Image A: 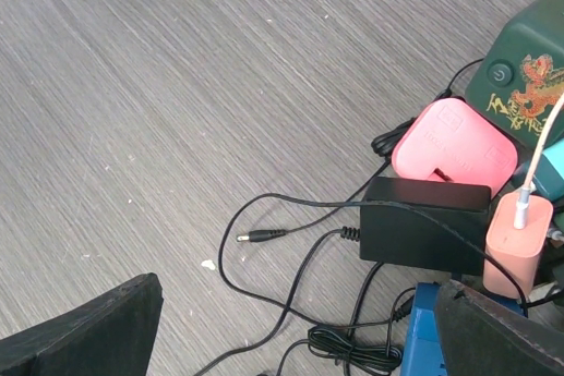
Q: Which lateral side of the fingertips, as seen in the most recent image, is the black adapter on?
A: Right
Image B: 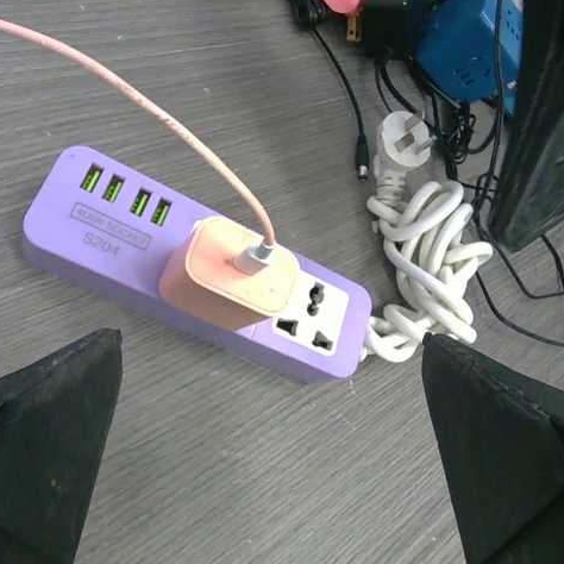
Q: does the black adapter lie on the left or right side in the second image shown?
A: Right
